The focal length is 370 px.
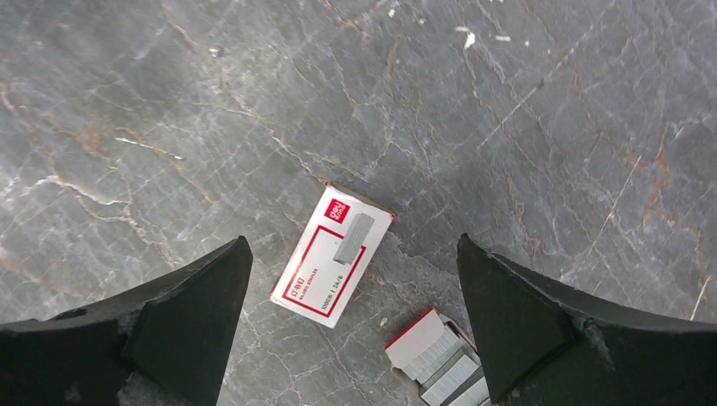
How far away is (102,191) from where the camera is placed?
0.613 ft

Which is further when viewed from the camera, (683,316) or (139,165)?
(683,316)

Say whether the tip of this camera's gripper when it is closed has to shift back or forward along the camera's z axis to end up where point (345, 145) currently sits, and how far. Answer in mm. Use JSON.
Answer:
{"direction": "forward", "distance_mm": 41}

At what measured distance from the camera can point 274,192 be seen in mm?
192

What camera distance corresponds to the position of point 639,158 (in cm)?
20.2

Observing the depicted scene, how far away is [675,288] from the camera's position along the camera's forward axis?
217mm

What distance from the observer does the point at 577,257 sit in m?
0.210

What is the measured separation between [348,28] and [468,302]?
140 millimetres

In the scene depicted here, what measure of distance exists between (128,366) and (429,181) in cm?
15.8

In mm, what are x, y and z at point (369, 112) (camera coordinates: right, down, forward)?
(7, -47, 189)

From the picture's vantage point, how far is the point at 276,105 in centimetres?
18.5

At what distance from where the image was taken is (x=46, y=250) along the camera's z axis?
0.623 feet

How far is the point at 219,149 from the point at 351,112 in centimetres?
7.0

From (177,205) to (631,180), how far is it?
9.79 inches

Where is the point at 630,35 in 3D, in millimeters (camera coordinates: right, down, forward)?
(144, -89, 190)

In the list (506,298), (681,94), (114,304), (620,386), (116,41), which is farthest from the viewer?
(681,94)

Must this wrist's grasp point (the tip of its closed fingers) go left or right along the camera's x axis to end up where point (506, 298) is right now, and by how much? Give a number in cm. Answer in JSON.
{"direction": "right", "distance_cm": 4.3}

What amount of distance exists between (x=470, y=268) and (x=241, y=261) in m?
0.084

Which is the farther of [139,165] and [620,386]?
[139,165]

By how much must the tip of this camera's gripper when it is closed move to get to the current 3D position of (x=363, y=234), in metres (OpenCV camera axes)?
(0.005, -0.002, 0.034)

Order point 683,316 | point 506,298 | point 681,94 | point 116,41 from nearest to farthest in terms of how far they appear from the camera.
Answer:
point 506,298 < point 116,41 < point 681,94 < point 683,316

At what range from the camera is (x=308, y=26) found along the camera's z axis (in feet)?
0.591

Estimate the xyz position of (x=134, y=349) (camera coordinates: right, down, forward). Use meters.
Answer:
(-0.044, 0.029, 0.071)

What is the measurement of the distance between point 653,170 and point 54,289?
13.18 inches

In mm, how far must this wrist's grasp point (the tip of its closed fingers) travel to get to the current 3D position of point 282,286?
57

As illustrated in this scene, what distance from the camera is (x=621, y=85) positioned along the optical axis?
19.4cm
